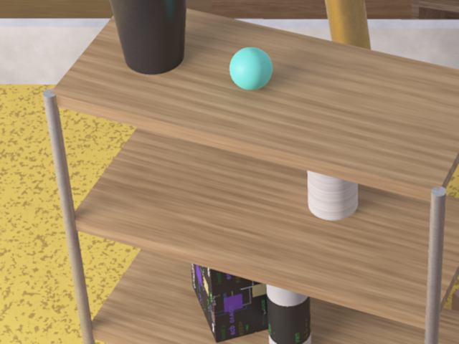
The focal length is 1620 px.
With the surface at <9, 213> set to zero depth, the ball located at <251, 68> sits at -0.66 m.
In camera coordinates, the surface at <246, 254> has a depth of 1.59 m.
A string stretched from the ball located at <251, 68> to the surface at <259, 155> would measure 0.08 m.
